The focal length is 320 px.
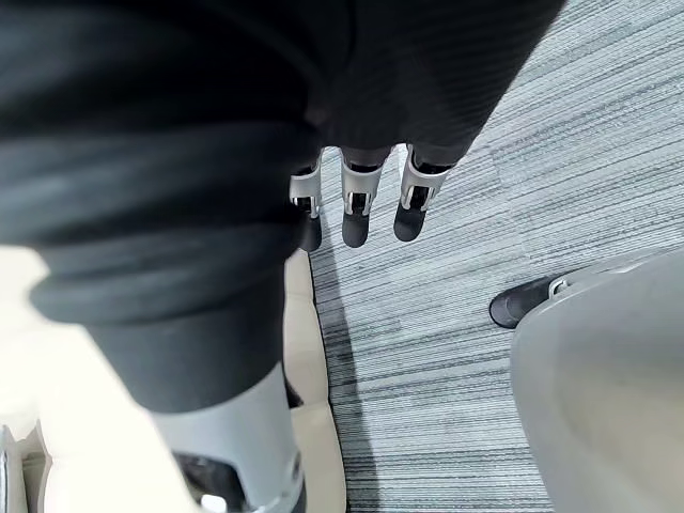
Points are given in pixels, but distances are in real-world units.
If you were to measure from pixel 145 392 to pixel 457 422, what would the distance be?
615mm

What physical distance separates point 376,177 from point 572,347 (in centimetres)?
18.4

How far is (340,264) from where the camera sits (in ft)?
2.293

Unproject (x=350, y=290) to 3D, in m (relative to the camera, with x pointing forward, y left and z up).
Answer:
(0.681, -0.033, -0.043)

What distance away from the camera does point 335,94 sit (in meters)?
0.064

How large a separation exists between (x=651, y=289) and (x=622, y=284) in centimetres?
1.4

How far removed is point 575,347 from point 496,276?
0.358 metres

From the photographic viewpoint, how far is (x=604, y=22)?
1.685 feet

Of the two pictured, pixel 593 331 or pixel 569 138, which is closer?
pixel 593 331

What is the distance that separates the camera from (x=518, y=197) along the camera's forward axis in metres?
0.548

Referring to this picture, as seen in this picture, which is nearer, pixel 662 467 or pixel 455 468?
pixel 662 467

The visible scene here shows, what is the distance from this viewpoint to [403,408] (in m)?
0.608

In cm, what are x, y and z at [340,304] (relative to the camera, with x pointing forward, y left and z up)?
(68.9, -1.3, -7.4)

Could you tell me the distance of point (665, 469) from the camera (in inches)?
6.99

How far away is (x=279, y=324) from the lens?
67 millimetres

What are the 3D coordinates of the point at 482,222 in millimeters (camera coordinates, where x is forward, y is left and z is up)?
(571, -261, 83)

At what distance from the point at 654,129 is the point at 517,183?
0.192 meters

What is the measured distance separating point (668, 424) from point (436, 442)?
0.458m

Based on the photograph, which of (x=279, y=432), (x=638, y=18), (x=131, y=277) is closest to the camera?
(x=131, y=277)

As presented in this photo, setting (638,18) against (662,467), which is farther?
(638,18)

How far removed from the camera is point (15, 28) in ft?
0.110

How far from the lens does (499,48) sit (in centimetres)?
6.0

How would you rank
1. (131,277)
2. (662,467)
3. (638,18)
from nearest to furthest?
(131,277) < (662,467) < (638,18)
